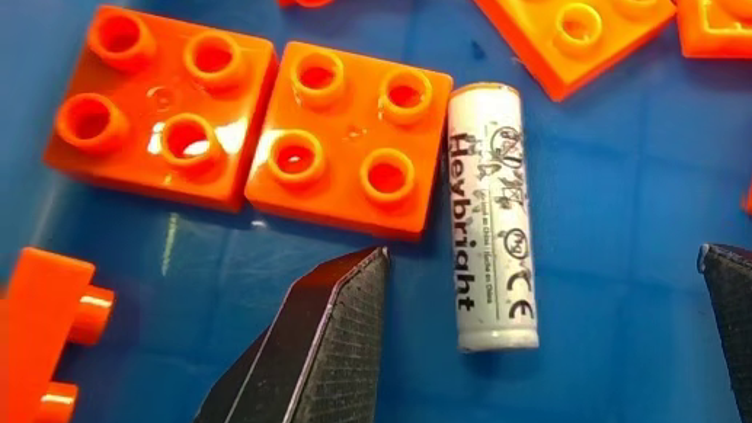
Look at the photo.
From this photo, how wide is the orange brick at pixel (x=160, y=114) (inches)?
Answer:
The orange brick at pixel (x=160, y=114): about 1.2 in.
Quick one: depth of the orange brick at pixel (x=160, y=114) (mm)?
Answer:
Looks like 93 mm.
